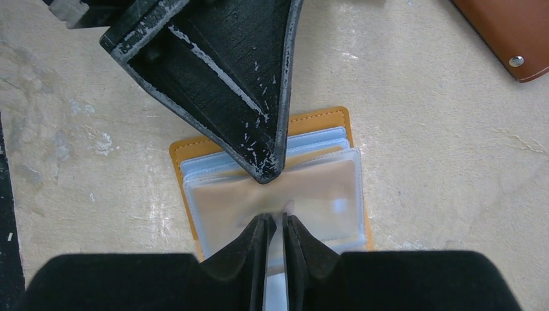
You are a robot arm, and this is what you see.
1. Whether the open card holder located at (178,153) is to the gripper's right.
nope
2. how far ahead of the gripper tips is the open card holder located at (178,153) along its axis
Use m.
0.037 m
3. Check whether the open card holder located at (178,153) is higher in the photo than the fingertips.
yep
